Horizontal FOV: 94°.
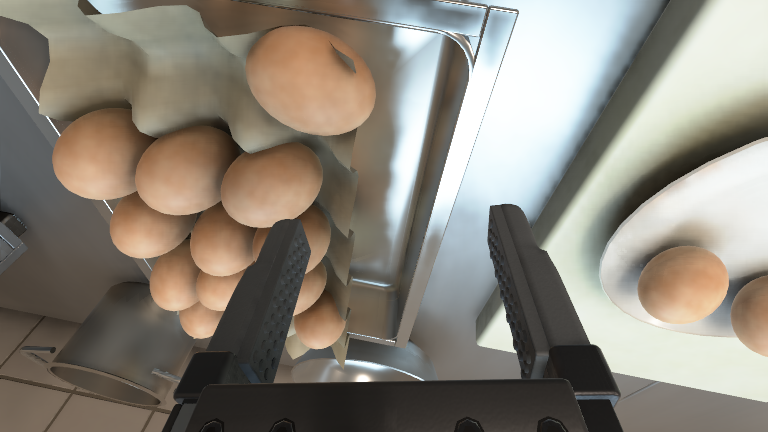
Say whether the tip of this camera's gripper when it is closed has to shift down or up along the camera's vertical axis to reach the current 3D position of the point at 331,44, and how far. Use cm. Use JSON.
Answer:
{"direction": "up", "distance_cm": 6.9}

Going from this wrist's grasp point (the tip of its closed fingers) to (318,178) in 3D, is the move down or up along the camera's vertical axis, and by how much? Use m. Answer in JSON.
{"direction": "up", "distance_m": 0.024}

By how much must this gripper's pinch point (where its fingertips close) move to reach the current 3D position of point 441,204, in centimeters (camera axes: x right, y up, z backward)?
(3.1, 1.2, -8.9)

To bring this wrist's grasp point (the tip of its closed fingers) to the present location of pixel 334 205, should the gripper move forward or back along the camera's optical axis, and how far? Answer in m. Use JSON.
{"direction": "forward", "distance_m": 0.078}

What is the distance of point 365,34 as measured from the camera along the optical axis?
209 mm

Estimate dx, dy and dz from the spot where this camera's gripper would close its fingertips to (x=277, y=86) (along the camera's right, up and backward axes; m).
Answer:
(-0.044, 0.053, -0.005)

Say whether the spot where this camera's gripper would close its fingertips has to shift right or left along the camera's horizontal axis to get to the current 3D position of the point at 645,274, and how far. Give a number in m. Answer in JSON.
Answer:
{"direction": "right", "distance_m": 0.163}

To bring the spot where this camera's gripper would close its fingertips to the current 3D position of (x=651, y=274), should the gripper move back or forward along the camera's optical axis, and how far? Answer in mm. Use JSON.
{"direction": "forward", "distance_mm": 96}

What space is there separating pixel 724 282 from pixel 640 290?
4.1 centimetres

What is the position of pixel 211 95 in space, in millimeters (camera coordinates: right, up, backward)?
(-86, 60, -180)

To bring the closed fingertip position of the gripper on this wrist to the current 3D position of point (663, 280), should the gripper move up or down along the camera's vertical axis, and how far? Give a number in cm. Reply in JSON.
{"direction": "down", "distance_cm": 3.4}

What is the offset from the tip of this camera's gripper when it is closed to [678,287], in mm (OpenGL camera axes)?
(169, -37, -83)

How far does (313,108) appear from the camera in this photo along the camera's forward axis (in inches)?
5.45

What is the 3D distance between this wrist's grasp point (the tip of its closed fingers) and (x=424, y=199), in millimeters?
136

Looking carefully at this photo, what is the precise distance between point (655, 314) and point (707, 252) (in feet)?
0.160

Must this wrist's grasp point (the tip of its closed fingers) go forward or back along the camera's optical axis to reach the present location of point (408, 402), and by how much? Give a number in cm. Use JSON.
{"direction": "back", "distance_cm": 6.7}

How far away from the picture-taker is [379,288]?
402 millimetres

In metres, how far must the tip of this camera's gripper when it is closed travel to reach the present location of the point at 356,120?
0.050

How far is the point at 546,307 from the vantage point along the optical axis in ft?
0.283

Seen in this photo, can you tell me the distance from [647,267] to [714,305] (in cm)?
3.7
